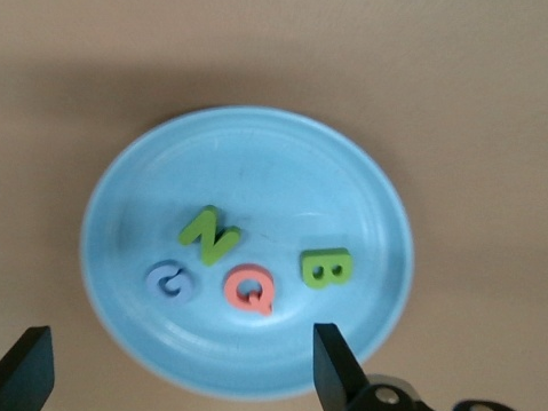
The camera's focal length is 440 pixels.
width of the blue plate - 0.197 m
